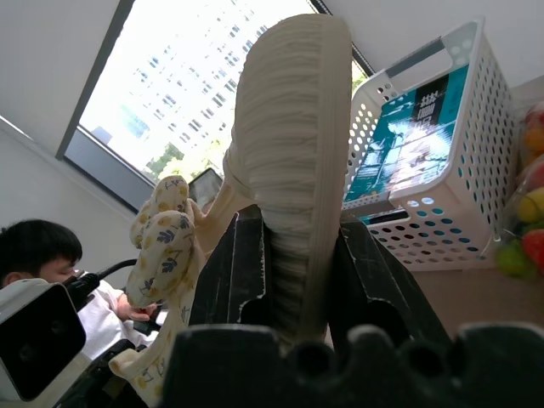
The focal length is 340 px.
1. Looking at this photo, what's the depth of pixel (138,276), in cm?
around 13.2 cm
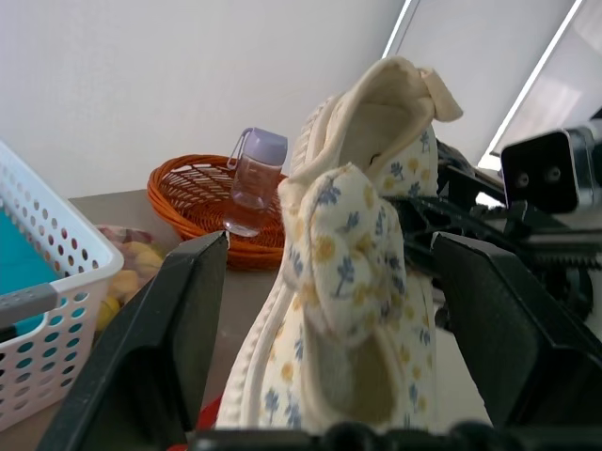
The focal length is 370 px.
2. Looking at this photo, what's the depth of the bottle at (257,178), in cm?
around 52.6 cm
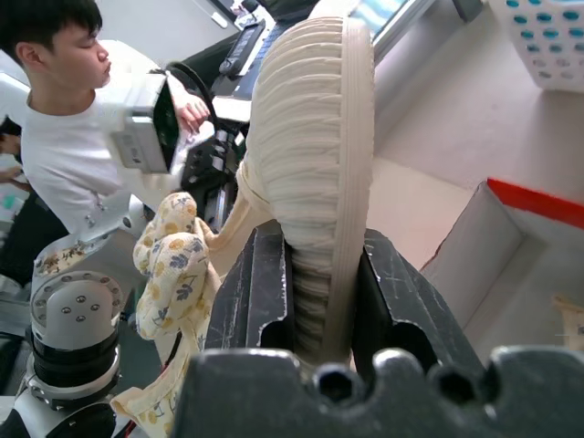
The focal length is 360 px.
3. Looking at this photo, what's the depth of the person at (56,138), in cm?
around 85.1 cm
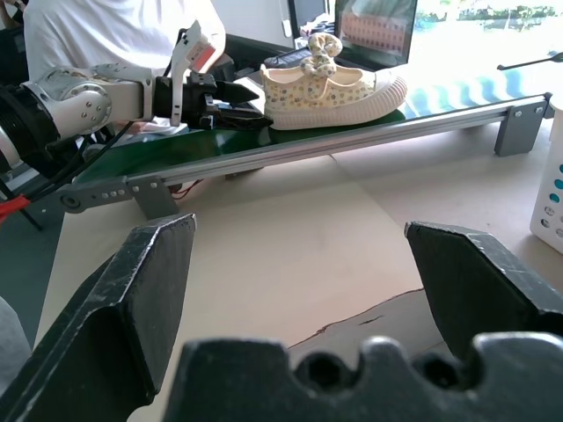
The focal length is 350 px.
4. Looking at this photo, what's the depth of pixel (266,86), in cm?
around 40.8 cm
